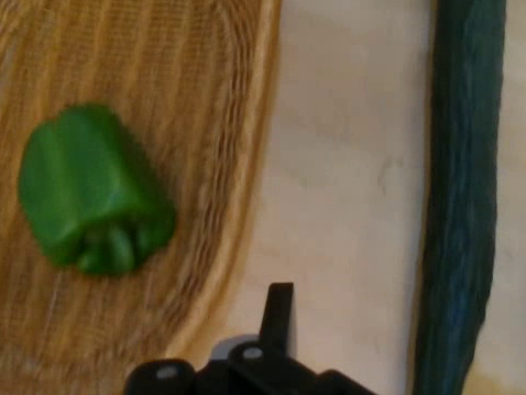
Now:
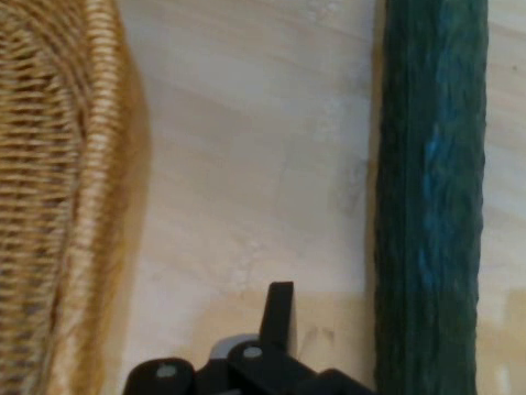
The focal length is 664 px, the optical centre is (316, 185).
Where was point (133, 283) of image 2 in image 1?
[269, 129]
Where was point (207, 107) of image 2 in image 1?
[318, 19]
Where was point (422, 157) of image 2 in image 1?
[461, 29]
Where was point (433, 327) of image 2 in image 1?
[466, 131]
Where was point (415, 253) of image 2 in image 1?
[456, 88]
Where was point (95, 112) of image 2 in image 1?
out of view
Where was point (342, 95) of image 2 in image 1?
[410, 9]
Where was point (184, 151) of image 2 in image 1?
[303, 47]
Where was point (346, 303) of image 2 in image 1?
[410, 138]
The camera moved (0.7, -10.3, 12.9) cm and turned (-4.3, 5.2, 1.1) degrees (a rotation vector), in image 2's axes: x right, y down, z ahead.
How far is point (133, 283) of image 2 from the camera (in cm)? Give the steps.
In image 1: (269, 129)
Lens distortion: small
With the camera's turn undone = (269, 129) rotated by (4.3, -5.2, -1.1) degrees = (206, 79)
Parallax in y = 79 − 283 = -204 px
Pixels from centre = 79 − 185 = -106 px
Depth = (focal length × move down − pixels from centre × move ahead) ÷ parallax = (664 × (-10.3) − (-106) × 12.9) ÷ (-204) = (-6839.2 − (-1367.4)) ÷ (-204) = -5471.8 ÷ (-204) = 26.8 cm
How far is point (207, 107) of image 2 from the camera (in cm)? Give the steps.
In image 1: (318, 19)
Lens distortion: small
With the camera's turn undone = (318, 19) rotated by (4.3, -5.2, -1.1) degrees = (253, -35)
Parallax in y = -35 − 107 = -142 px
Pixels from centre = -35 − 185 = -220 px
Depth = (focal length × move down − pixels from centre × move ahead) ÷ parallax = (664 × (-10.3) − (-220) × 12.9) ÷ (-142) = (-6839.2 − (-2838)) ÷ (-142) = -4001.2 ÷ (-142) = 28.2 cm
